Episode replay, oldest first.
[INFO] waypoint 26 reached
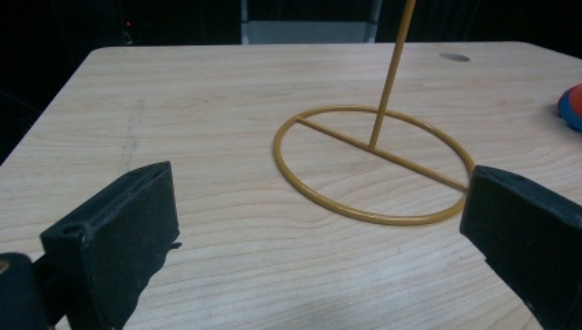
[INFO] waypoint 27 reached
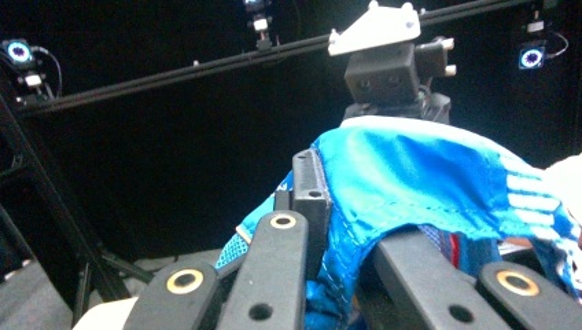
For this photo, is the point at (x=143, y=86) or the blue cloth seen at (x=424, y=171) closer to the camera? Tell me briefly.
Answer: The blue cloth seen at (x=424, y=171), it seems.
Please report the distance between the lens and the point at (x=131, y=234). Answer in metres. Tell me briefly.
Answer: 1.495m or so.
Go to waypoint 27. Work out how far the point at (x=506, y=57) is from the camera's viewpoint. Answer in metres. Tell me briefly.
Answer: Somewhere near 1.014m.
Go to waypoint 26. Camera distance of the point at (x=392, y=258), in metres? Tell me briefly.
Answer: 0.160m.
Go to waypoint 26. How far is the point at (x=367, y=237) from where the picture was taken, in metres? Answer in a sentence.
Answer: That's 0.171m.
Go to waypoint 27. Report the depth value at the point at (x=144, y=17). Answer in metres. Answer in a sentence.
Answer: The point at (x=144, y=17) sits about 1.087m away.
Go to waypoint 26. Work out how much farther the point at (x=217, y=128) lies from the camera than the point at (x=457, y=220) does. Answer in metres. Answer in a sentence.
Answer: It's 0.075m farther away.
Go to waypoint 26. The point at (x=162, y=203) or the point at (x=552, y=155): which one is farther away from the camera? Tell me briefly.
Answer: The point at (x=552, y=155), I'd say.
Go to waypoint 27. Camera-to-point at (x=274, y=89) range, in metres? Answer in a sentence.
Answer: Its depth is about 1.187m.
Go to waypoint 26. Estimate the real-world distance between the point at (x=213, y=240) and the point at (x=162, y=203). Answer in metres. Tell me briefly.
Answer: Estimated: 0.088m.
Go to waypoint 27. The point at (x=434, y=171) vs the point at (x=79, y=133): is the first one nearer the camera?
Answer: Yes
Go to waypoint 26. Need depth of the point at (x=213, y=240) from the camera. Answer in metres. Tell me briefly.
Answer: 0.164m.
